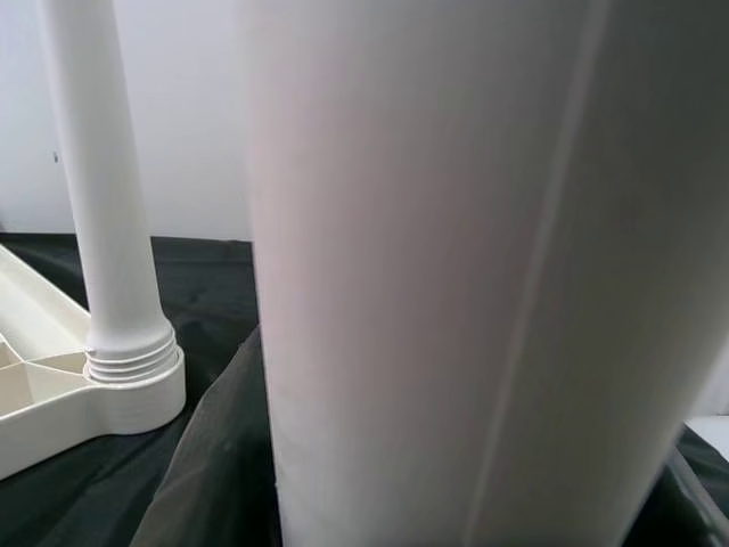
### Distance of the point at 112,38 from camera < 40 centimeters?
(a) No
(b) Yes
b

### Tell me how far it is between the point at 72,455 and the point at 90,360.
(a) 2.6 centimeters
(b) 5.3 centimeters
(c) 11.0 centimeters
b

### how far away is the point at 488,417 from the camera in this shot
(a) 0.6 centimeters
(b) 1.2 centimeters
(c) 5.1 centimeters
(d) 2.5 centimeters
c

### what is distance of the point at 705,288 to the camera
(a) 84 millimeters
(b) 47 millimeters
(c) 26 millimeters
b

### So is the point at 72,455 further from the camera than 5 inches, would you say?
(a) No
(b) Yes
b

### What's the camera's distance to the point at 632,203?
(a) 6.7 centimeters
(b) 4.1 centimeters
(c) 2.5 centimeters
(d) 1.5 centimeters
b

